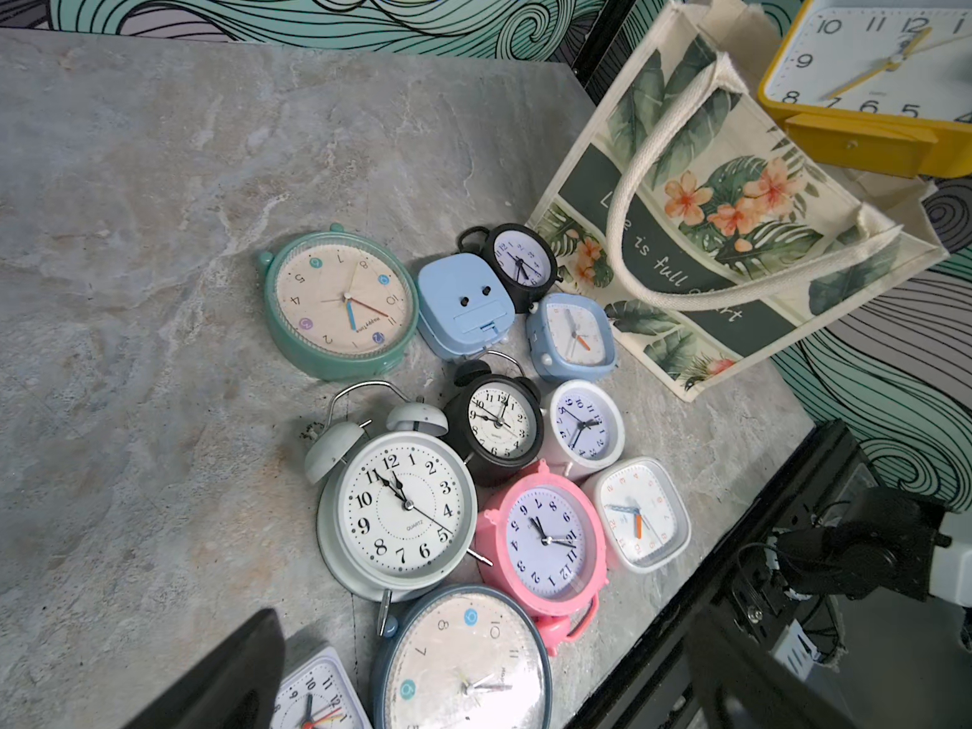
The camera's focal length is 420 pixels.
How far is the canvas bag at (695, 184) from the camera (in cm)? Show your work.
Physical size ≈ 28.6 cm
Edges: (607, 93), (829, 322)
Size in the image = √((829 − 607)² + (322 − 93)²) = 319 px
Distance = focal length × physical size / size in the image = 420 × 28.6 / 319 = 37.7 cm
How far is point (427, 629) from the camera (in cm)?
28.1
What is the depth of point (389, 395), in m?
0.374
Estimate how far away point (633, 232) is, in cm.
41.9
